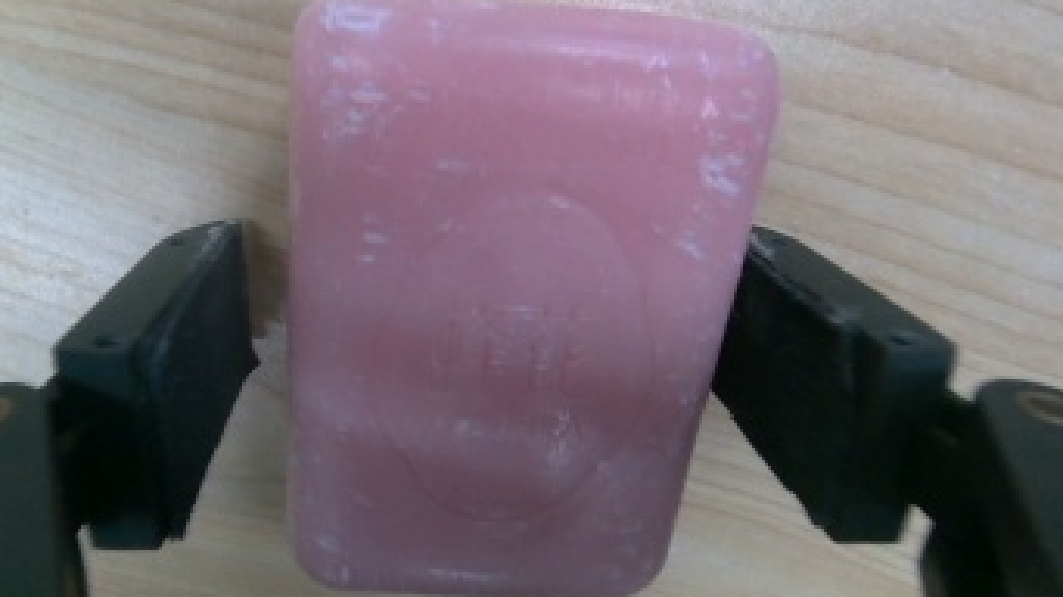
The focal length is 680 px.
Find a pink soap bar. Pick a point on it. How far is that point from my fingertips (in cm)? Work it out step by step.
Where the fingertips would meet: pixel (486, 294), depth ≈ 11.2 cm
Pink soap bar: pixel (529, 141), depth ≈ 5.8 cm
Ahead = object depth - fingertip depth = 5.8 - 11.2 = -5.4 cm
Right of the fingertips ≈ -0.1 cm
Down from the fingertips ≈ -1.7 cm
Total distance = √(ahead² + right² + down²) = √((-5.4)² + (-0.1)² + (-1.7)²) = 5.7 cm
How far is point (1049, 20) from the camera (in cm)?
9.1
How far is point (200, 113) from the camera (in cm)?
9.1
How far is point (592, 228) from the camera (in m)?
0.06
